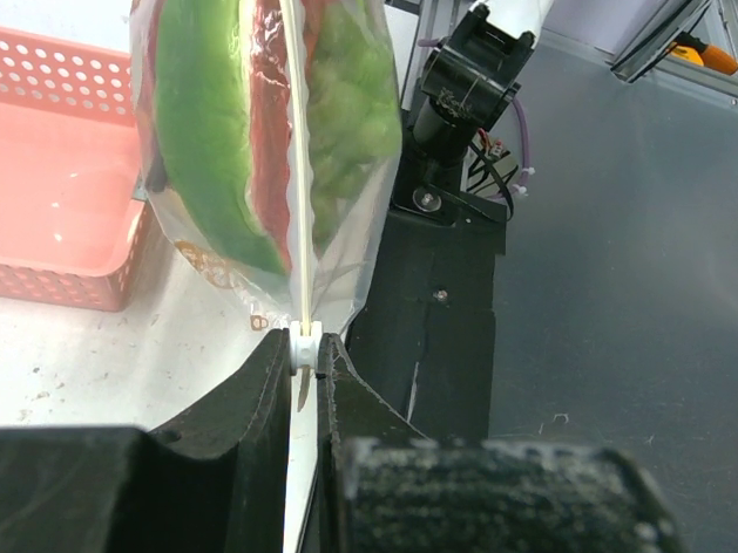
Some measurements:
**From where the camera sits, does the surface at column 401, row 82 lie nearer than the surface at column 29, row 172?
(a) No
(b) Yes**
(a) No

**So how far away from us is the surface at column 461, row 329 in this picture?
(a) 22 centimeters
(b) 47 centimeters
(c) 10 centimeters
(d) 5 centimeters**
(b) 47 centimeters

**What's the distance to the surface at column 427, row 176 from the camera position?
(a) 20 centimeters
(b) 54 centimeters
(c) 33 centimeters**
(b) 54 centimeters

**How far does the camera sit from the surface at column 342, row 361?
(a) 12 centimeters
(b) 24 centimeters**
(a) 12 centimeters

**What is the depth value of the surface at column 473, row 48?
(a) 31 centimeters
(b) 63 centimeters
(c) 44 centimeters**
(c) 44 centimeters

